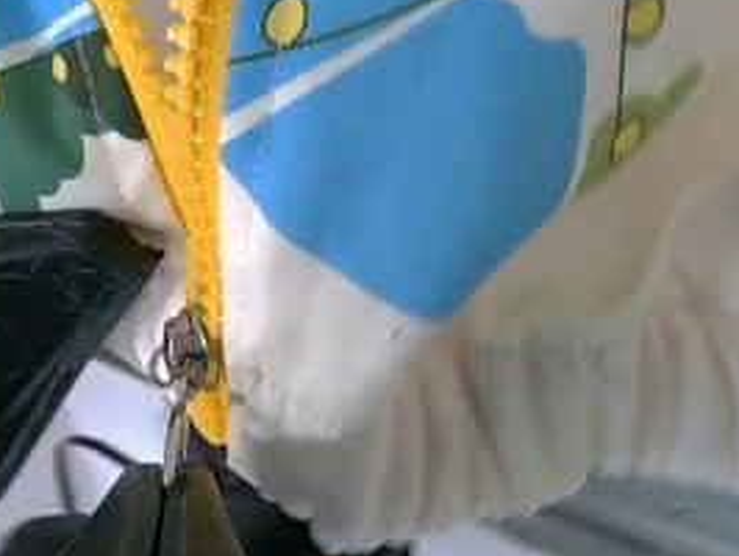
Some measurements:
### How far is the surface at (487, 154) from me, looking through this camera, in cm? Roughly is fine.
12 centimetres.

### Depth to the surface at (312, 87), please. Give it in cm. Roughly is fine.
12 centimetres.

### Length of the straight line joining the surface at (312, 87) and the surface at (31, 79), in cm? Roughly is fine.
5 centimetres.

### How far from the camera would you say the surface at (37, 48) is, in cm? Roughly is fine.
14 centimetres.

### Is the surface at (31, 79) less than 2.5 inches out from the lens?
Nope.

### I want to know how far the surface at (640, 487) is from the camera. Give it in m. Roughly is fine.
0.31 metres.

